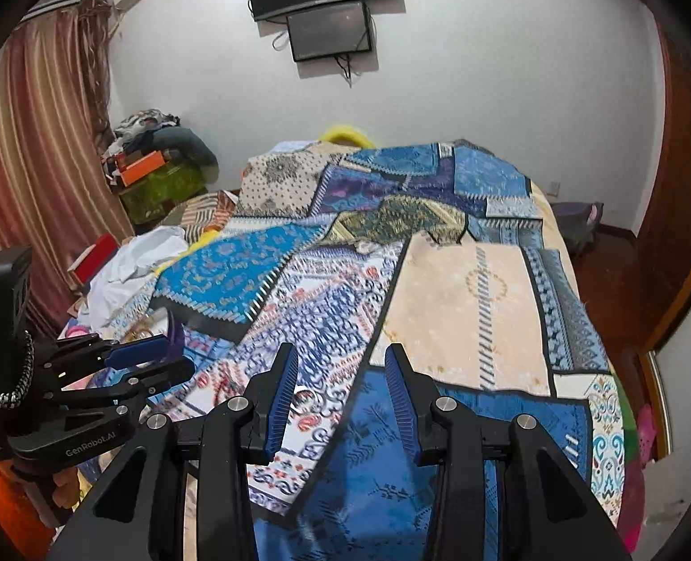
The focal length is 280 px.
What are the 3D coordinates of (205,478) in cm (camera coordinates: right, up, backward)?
(-3.1, -4.5, -4.4)

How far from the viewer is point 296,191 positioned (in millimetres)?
629

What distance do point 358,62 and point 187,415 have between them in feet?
4.878

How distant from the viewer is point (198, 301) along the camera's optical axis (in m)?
0.350

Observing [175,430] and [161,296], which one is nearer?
[175,430]

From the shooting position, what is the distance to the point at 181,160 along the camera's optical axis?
1377 mm

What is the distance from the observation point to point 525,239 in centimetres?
44.5

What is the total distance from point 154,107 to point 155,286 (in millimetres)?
1844

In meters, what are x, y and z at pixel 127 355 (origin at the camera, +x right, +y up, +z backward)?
(-0.158, -0.054, -0.150)

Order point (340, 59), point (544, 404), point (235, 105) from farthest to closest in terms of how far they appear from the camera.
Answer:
point (235, 105) → point (340, 59) → point (544, 404)

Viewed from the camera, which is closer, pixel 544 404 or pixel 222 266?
pixel 544 404

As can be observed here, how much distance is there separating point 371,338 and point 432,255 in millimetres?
149

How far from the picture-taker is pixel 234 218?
2.170 ft

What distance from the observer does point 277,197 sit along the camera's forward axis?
62.6 cm

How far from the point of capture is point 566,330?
217 millimetres

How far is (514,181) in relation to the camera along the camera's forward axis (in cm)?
55.8

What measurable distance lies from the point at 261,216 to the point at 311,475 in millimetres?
592

